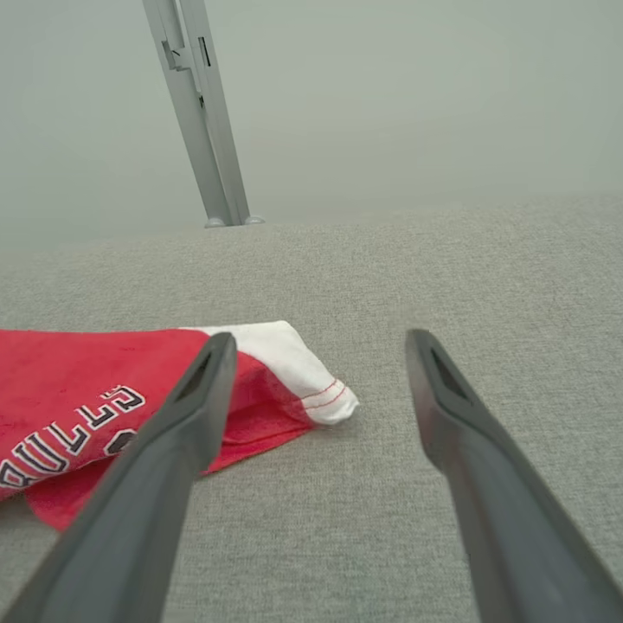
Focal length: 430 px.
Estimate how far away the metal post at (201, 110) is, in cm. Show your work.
Actual size ≈ 7.7 cm
Edge pixels: (177, 117), (226, 104)
Size in the image = sqrt((226 - 177)^2 + (117 - 104)^2) = 51 px
Distance from the camera = focal length * actual size / size in the image = 430 * 7.7 / 51 = 64.9 cm
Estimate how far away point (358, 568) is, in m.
0.159
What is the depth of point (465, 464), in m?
0.074
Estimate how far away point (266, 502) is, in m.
0.182
